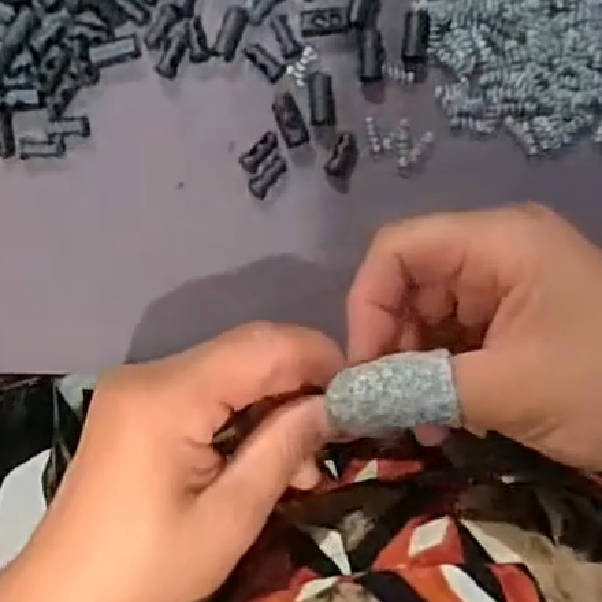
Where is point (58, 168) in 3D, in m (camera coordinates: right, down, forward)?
(-0.167, -0.091, 0.581)

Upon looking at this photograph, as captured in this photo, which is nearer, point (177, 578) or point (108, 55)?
point (177, 578)

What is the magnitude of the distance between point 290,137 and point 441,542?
6.34 inches

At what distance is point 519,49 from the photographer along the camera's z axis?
0.34 meters

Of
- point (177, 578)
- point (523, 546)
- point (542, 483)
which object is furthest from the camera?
point (542, 483)

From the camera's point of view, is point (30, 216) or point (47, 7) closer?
point (47, 7)

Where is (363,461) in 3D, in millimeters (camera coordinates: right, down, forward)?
(27, 71, 374)

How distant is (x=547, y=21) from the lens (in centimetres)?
33.9

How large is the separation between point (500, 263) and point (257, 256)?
4.17 inches

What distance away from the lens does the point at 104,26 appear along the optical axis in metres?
0.33

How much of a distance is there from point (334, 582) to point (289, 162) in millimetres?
159

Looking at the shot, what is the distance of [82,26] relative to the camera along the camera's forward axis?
1.087 feet

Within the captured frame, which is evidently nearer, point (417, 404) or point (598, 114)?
point (417, 404)

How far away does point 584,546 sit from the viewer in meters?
0.29

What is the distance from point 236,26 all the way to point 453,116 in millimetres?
92

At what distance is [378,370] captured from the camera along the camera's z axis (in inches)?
10.53

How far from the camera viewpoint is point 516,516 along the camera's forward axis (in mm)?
306

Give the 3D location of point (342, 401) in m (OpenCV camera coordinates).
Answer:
(0.013, 0.031, 0.265)

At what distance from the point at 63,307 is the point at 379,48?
34.1cm

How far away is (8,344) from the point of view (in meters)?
0.58

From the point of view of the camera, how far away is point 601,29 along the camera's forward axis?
1.120 feet

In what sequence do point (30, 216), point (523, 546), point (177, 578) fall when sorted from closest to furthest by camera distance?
point (177, 578)
point (523, 546)
point (30, 216)

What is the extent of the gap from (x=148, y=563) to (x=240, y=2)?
21.5 cm
